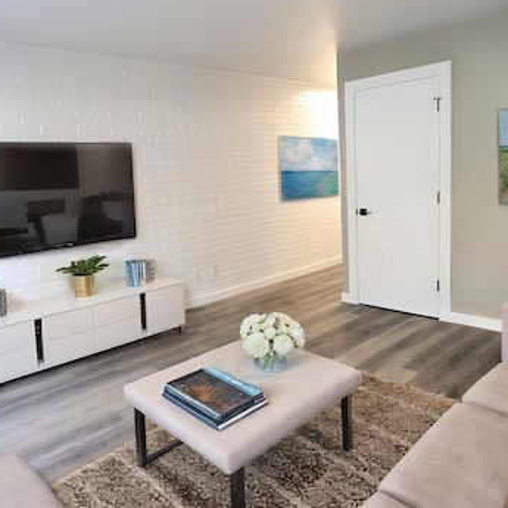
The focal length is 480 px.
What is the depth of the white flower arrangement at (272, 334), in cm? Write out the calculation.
Opposite edges: (239, 334), (306, 334)
True size ≈ 30.3 cm
Size in pixels = 306 − 239 = 67 px
Depth = focal length × true size ÷ size in pixels = 480 × 30.3 ÷ 67 = 217.1 cm
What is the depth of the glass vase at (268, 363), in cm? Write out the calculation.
Opposite edges: (254, 365), (288, 362)
True size ≈ 15.7 cm
Size in pixels = √((288 − 254)² + (365 − 362)²) = 34 px
Depth = focal length × true size ÷ size in pixels = 480 × 15.7 ÷ 34 = 221.6 cm
